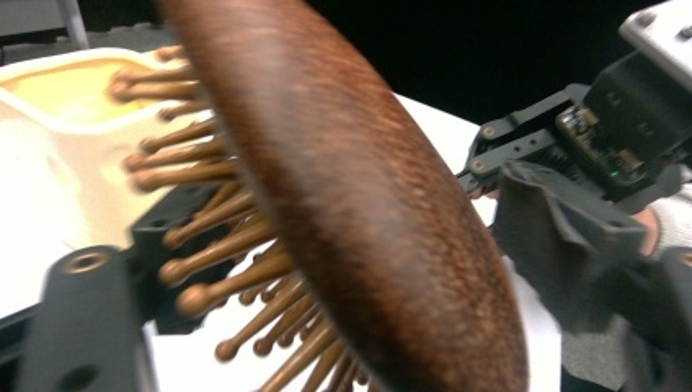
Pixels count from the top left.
range to pixel (25, 267)	22.0cm.
range to pixel (22, 49)	166.2cm.
range to pixel (511, 139)	18.9cm.
range to pixel (118, 57)	22.0cm.
range to pixel (521, 121)	18.9cm.
